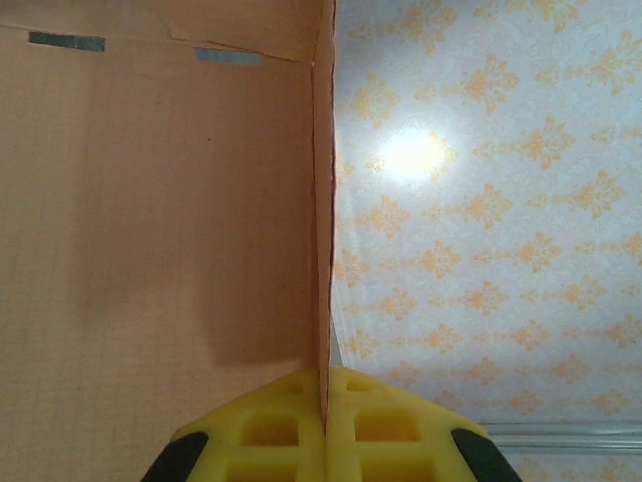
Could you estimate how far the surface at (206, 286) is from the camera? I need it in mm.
It's about 124 millimetres away.

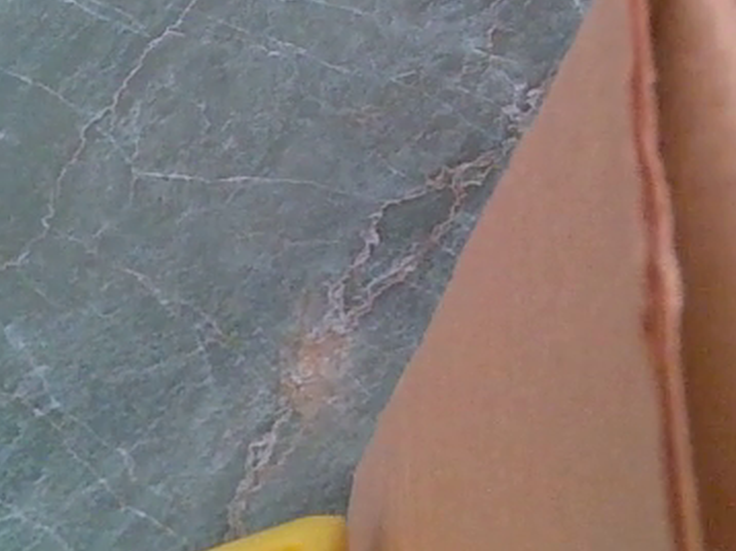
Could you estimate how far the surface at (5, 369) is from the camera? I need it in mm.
It's about 123 millimetres away.

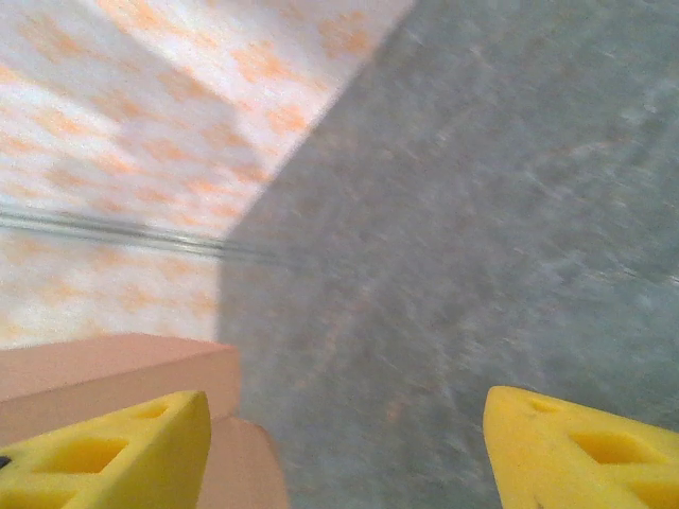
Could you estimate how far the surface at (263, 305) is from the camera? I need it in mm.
It's about 592 millimetres away.

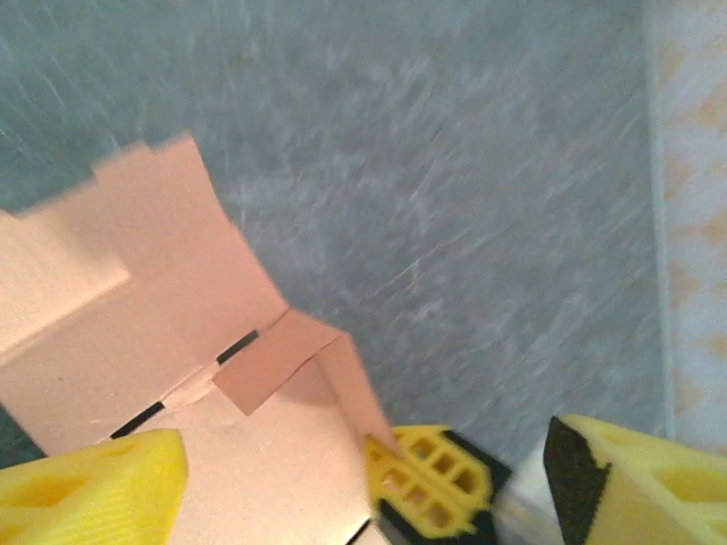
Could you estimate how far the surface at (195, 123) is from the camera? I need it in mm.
It's about 208 millimetres away.

